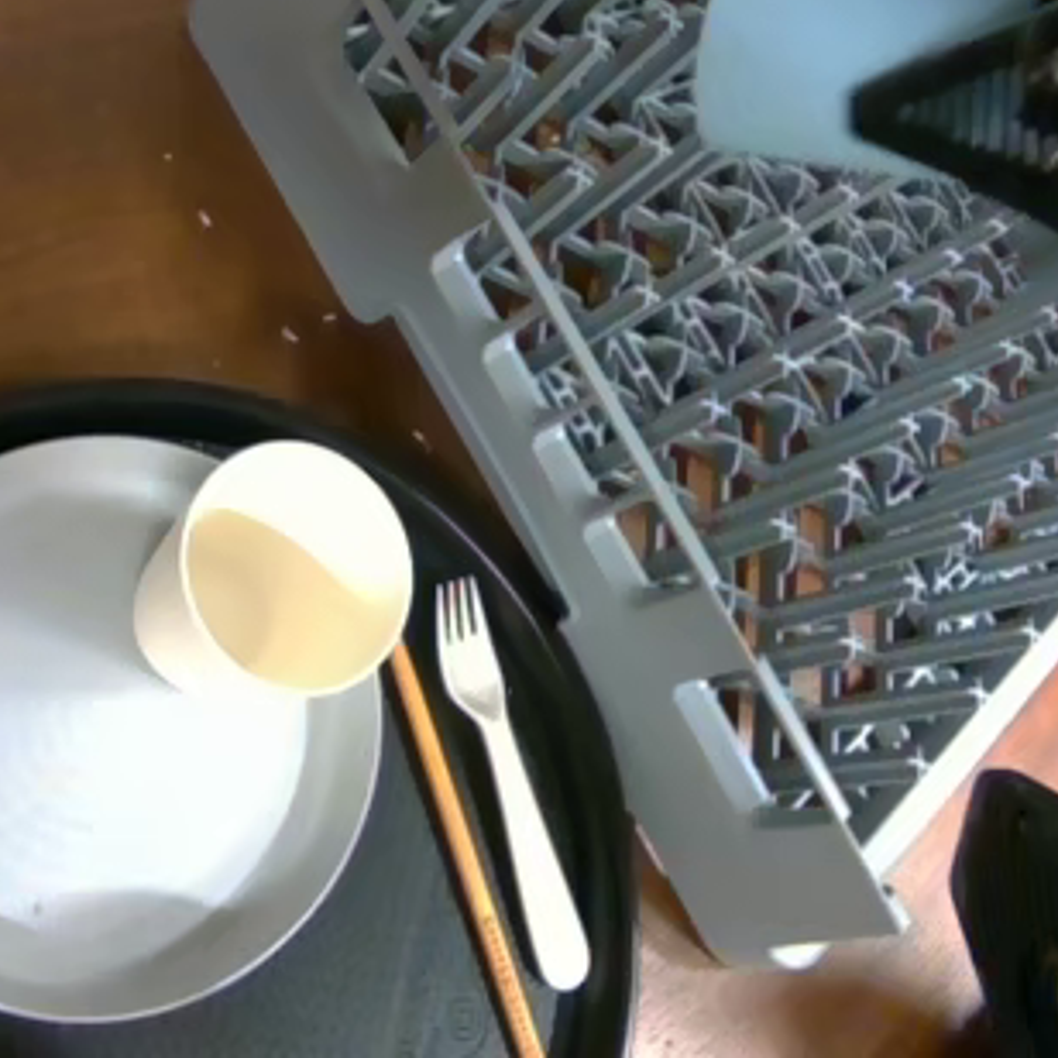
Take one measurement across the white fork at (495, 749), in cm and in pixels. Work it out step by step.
Actual size: about 16.0 cm
Edges: (444, 584), (569, 987)
Size in the image = sqrt((569 - 444)^2 + (987 - 584)^2) = 422 px
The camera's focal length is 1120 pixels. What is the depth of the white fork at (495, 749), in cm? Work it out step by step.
Distance = focal length * actual size / size in the image = 1120 * 16.0 / 422 = 42.5 cm
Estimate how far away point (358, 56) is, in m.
0.434
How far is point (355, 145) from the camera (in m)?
0.437
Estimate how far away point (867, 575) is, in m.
0.564
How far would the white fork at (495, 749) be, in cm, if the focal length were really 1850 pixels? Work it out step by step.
Distance = focal length * actual size / size in the image = 1850 * 16.0 / 422 = 70.1 cm
